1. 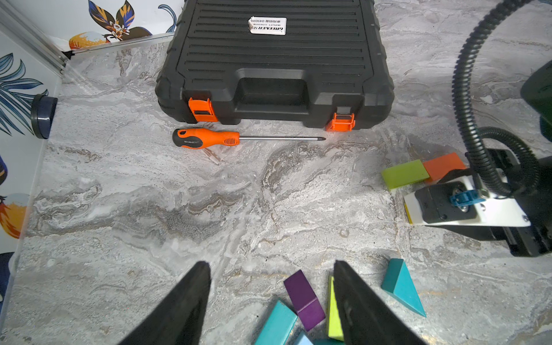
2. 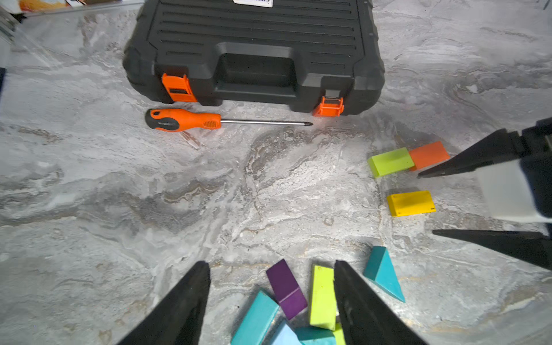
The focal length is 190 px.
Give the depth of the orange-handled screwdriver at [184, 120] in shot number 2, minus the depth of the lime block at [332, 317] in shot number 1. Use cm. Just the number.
5.2
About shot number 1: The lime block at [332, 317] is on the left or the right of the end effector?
right
